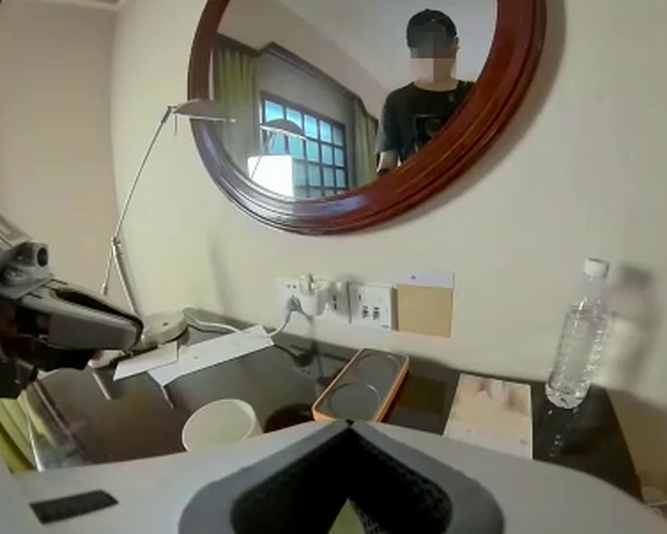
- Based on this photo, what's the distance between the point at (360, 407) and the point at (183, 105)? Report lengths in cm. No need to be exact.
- Around 59 cm.
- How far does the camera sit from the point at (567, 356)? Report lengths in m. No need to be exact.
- About 0.28 m.
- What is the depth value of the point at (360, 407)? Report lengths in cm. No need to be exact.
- The camera is 35 cm from the point at (360, 407).
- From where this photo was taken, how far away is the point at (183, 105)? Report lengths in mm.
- About 415 mm.
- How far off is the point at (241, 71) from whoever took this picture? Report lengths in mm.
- I'd estimate 543 mm.
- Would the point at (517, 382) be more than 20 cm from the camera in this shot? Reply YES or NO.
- YES
